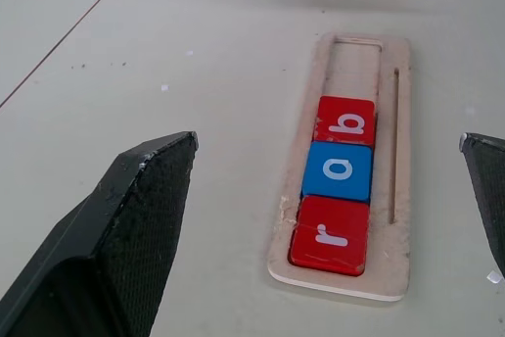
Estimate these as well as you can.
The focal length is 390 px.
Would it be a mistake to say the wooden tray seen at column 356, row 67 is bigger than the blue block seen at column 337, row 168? no
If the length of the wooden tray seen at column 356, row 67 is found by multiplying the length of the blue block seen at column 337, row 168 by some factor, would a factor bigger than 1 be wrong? no
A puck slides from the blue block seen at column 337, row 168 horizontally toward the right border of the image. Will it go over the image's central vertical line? no
